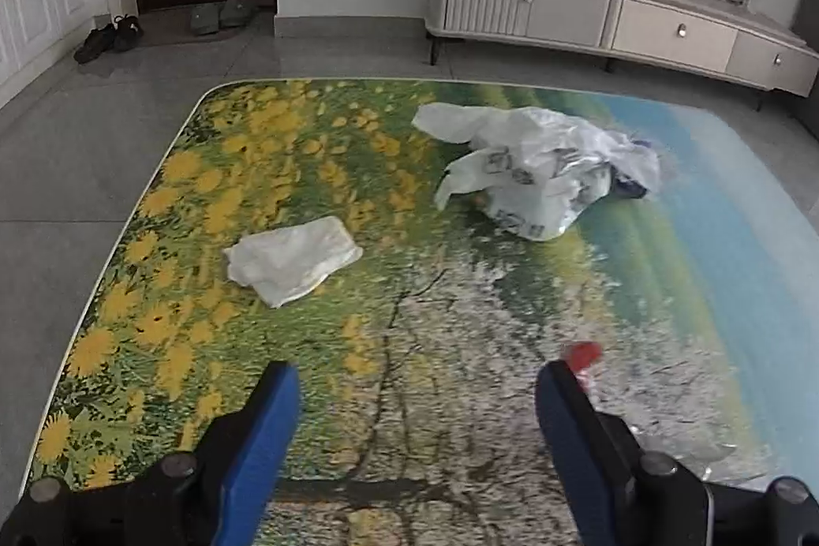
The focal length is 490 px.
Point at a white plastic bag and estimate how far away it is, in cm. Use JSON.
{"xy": [541, 164], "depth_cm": 27.1}
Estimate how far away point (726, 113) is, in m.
1.66
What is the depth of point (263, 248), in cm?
27.2
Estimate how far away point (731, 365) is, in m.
0.24
